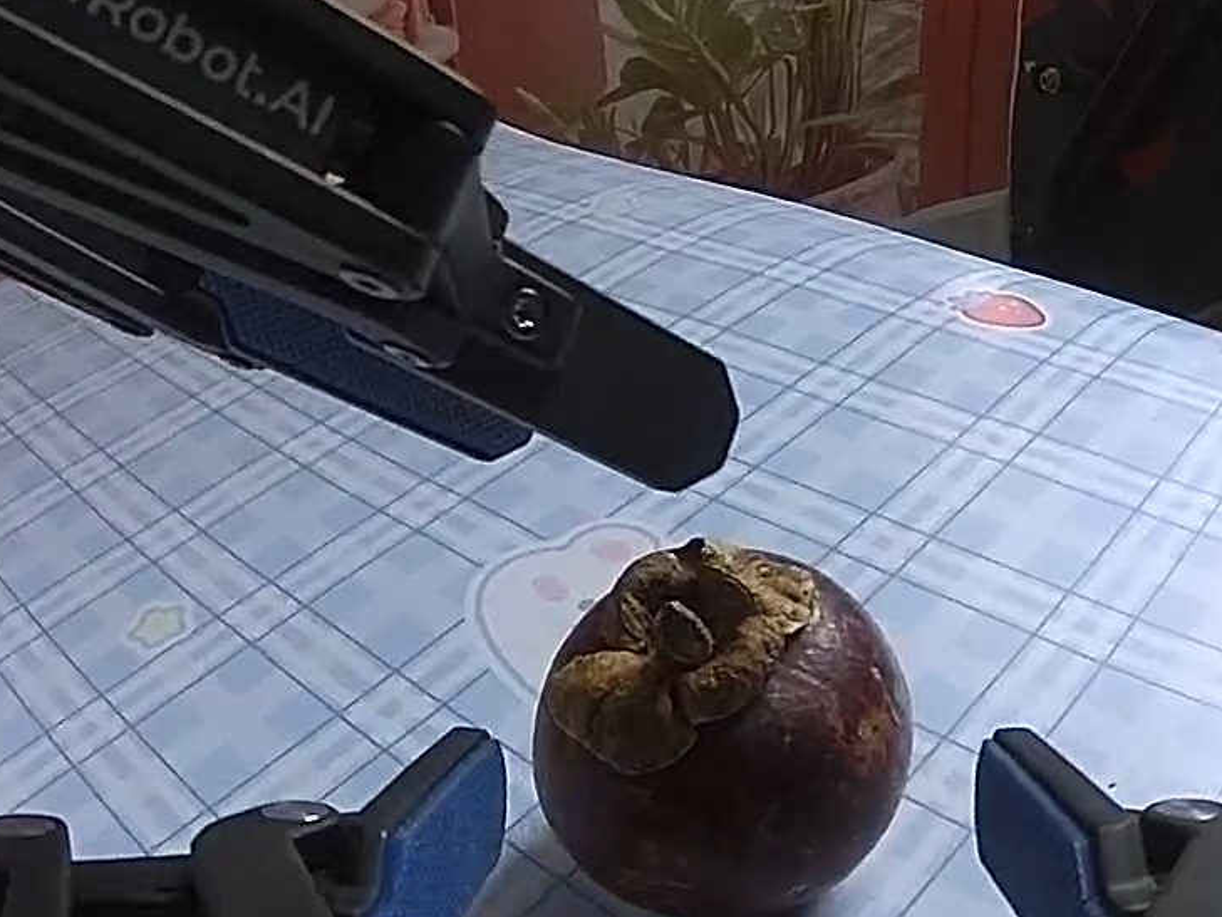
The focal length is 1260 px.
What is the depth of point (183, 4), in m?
0.087
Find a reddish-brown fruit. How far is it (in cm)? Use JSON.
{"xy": [726, 703], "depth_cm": 17.0}
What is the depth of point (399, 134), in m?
0.101
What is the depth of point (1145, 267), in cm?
114.4
